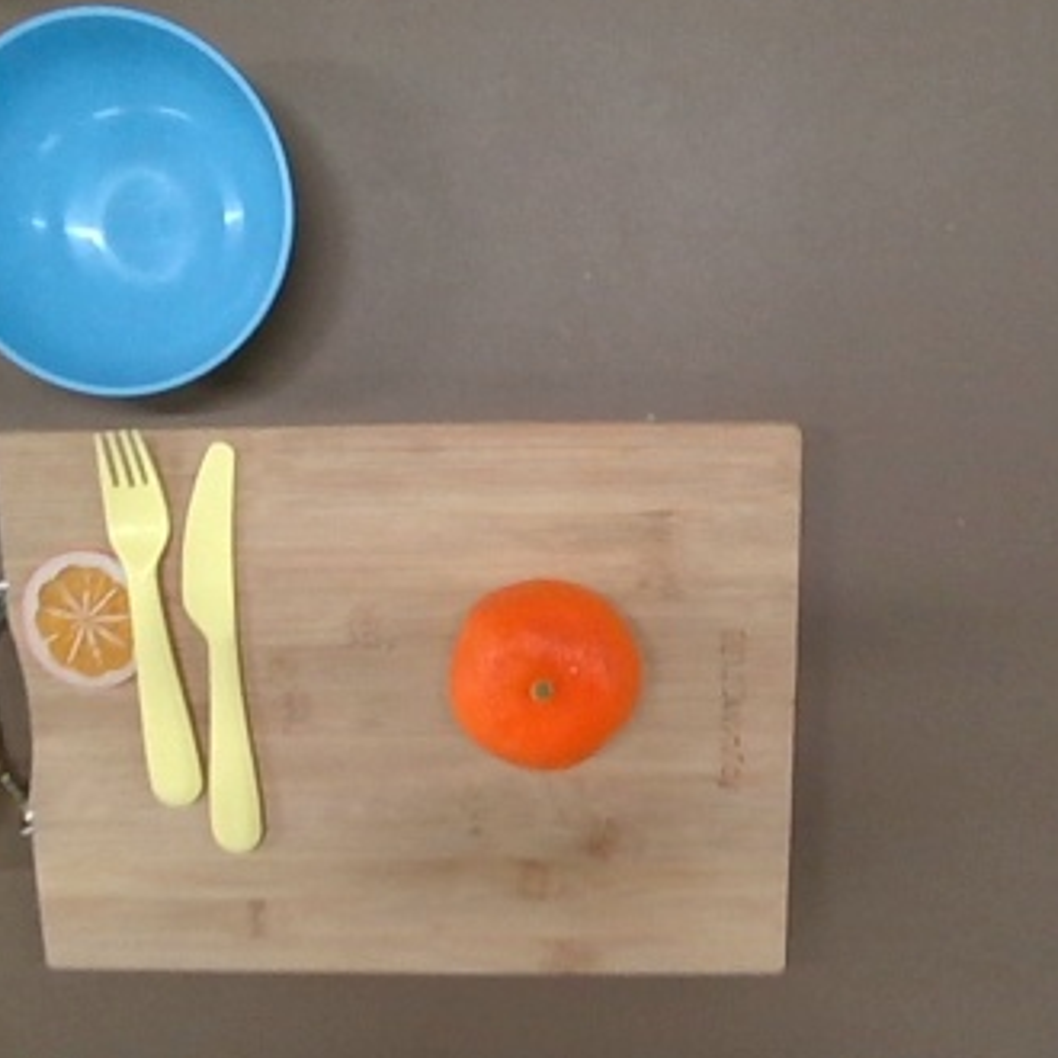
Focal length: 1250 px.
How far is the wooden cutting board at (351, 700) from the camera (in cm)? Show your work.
Physical size ≈ 32.2 cm
Opposite edges: (30, 700), (793, 700)
Size in pixels = 793 - 30 = 763 px
Distance = focal length × physical size / size in pixels = 1250 × 32.2 / 763 = 52.8 cm
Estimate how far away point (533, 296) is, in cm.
50.0
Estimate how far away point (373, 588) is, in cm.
51.2
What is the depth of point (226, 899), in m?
0.54
